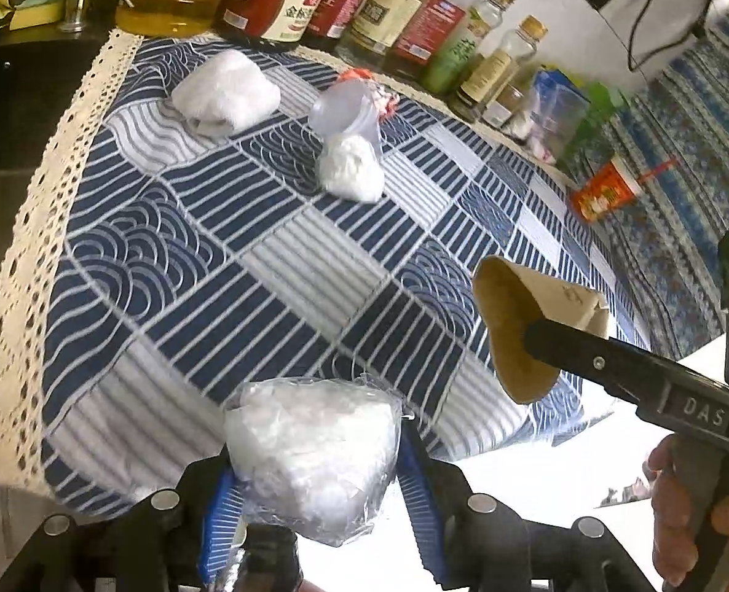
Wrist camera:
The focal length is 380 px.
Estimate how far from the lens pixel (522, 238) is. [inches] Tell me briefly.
Around 16.1 inches.
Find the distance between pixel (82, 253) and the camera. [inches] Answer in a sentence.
The depth is 6.1 inches.
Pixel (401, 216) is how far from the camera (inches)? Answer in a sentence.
I'd estimate 12.0 inches.
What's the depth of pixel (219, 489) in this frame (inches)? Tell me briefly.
About 3.0 inches.
